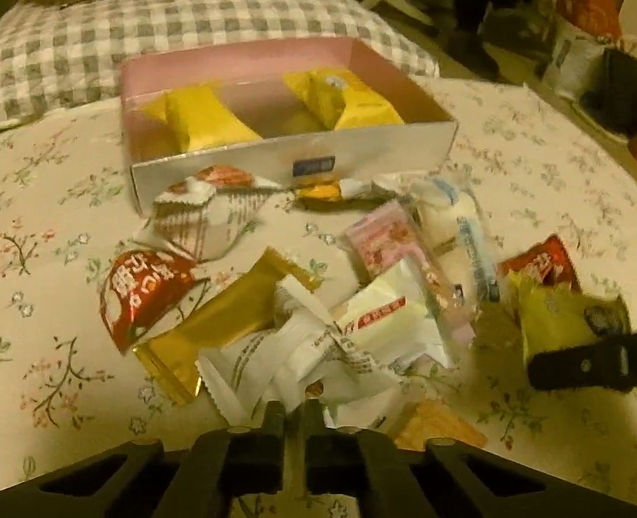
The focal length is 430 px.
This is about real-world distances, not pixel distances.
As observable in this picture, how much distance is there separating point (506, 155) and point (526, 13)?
5.624 ft

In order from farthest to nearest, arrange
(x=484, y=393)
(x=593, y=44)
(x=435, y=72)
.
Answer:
1. (x=593, y=44)
2. (x=435, y=72)
3. (x=484, y=393)

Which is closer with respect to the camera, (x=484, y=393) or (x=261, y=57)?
(x=484, y=393)

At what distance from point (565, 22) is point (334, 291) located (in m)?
1.761

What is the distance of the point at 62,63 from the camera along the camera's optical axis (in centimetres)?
34.7

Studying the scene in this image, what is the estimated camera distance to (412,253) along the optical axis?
0.239 meters

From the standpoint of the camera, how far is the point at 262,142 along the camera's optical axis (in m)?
0.276

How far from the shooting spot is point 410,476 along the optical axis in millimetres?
76

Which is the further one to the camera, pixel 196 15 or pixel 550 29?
pixel 550 29

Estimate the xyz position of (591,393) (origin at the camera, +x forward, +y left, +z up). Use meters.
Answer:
(0.224, -0.175, -0.079)

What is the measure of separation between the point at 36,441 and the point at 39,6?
578 millimetres

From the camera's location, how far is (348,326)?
222mm

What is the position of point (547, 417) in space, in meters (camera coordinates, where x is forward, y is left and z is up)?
(0.210, -0.132, -0.086)

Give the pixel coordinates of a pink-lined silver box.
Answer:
(296, 167)

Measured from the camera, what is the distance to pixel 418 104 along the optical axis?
367mm

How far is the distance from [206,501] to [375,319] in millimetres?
162

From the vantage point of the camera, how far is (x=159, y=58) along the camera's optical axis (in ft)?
1.238

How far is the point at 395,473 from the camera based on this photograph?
78 millimetres
